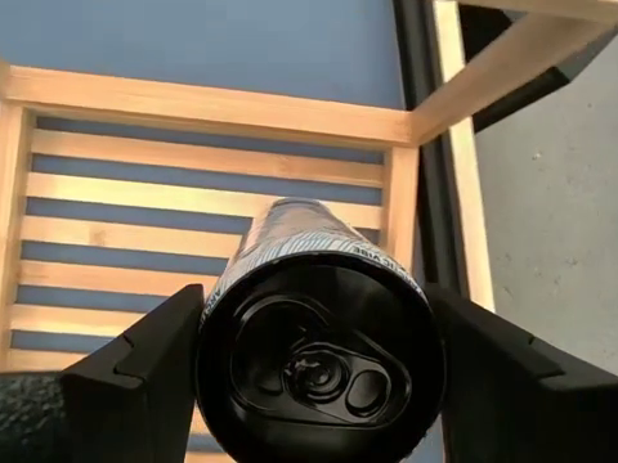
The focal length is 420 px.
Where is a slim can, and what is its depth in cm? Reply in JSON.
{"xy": [305, 337], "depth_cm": 8.7}
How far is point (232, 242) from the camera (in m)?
0.262
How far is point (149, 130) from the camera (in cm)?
26.1
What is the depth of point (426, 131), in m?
0.228
